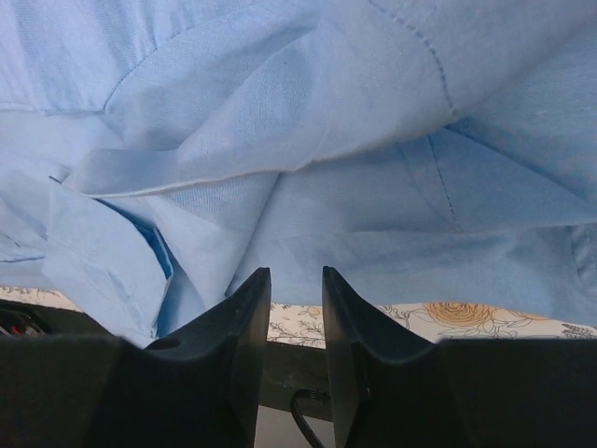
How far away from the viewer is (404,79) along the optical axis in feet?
0.315

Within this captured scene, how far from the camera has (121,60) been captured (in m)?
0.162

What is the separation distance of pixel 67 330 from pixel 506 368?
1.783 feet

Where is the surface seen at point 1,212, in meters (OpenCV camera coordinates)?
(-0.239, -0.013, 0.292)

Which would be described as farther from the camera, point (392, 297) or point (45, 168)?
point (45, 168)

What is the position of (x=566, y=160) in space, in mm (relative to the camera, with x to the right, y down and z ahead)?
(92, -23, 124)

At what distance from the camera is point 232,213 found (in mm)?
170

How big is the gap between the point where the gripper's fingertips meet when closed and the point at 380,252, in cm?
5.1

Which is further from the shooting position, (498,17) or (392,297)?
(392,297)

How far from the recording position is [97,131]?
20.1cm

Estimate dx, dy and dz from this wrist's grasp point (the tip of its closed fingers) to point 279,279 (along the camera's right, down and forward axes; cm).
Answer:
(-1.0, 1.1, 7.0)

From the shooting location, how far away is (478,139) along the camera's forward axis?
5.16 inches

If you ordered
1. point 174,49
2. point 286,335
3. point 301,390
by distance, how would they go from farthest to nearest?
1. point 301,390
2. point 286,335
3. point 174,49

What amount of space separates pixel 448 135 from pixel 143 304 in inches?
8.79

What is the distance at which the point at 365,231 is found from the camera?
16.4 cm

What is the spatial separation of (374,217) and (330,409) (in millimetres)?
222

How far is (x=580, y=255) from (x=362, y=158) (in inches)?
3.22

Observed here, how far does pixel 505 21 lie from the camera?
0.284ft

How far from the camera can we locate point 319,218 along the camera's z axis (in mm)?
173

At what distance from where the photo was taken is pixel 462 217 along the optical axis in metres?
0.120

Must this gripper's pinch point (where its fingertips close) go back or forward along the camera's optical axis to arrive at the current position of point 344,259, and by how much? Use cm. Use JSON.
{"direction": "forward", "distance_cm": 4.1}

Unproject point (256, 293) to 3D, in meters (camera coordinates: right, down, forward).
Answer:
(-0.013, 0.020, 0.111)

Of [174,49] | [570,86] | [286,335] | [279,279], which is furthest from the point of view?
[286,335]

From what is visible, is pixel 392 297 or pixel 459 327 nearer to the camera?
pixel 392 297

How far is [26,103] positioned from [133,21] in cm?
9.2

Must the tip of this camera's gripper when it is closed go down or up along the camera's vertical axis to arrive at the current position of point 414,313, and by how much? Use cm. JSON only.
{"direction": "down", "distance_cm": 3.4}
